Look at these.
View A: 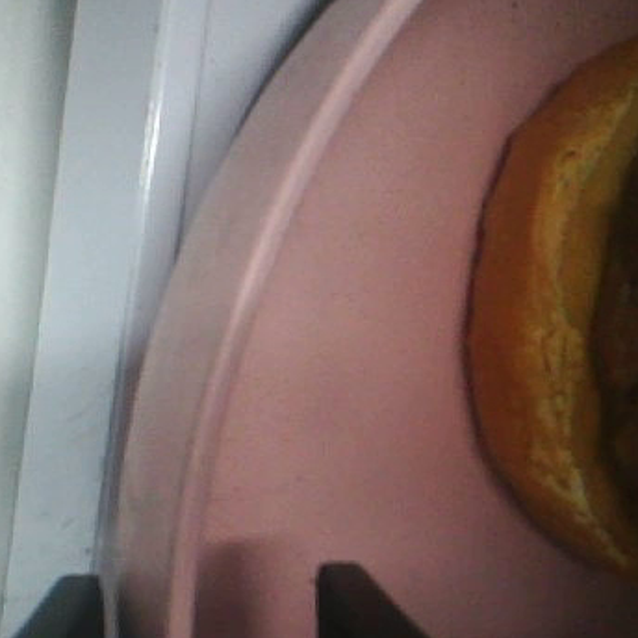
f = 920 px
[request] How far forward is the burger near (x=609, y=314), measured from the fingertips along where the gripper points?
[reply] It's 4 centimeters.
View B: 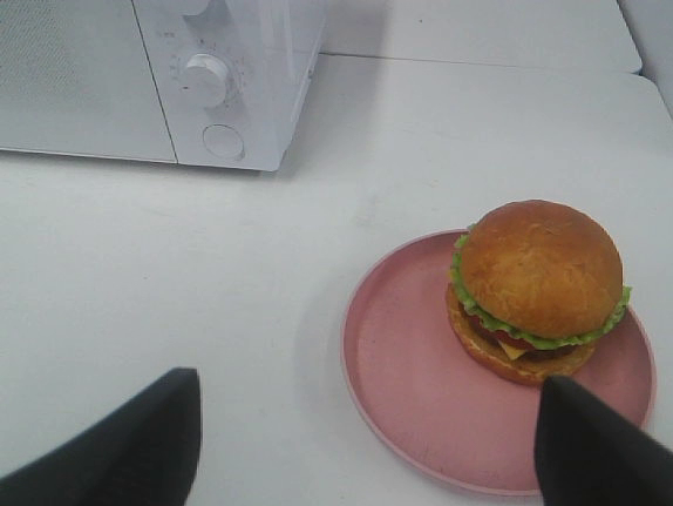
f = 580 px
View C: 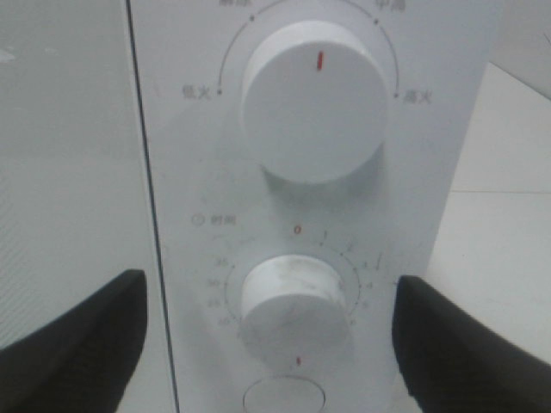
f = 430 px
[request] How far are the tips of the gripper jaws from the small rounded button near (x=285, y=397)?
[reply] Something like 8 centimeters.
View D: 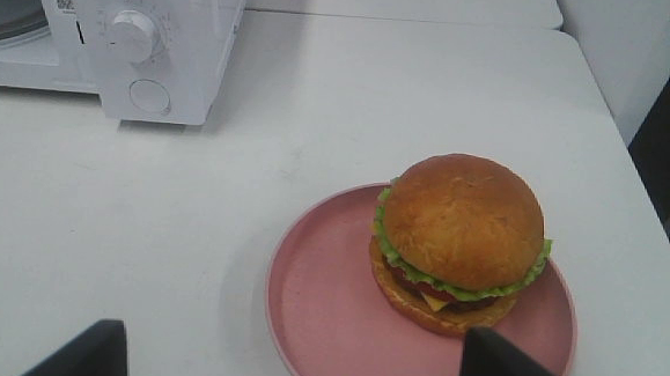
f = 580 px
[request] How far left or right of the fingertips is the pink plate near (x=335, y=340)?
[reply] From here, 3 centimeters right.
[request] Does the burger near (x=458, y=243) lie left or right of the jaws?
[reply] Should be right.
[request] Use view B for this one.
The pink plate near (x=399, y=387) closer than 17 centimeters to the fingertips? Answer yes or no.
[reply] no
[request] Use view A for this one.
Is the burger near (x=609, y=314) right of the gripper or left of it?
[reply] Right for the burger near (x=609, y=314).
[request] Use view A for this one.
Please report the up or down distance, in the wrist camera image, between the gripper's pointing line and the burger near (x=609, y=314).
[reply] Jog 3 centimeters up.
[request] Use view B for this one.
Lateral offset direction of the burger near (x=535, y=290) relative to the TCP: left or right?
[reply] right
